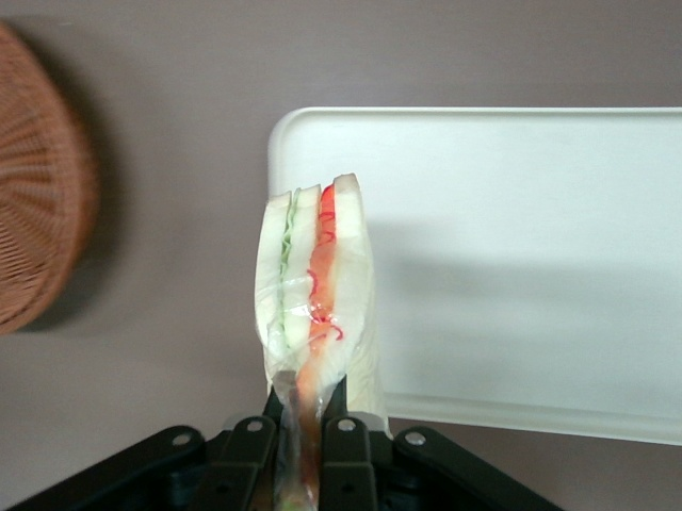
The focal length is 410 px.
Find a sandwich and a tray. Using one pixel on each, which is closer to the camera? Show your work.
Sandwich: pixel (313, 287), depth ~ 14.8 cm
Tray: pixel (533, 256), depth ~ 33.2 cm
Depths: 14.8 < 33.2
Answer: sandwich
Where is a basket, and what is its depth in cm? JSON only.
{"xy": [43, 192], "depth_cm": 37.1}
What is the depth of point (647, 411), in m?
0.344
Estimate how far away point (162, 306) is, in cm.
39.4
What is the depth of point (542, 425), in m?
0.360
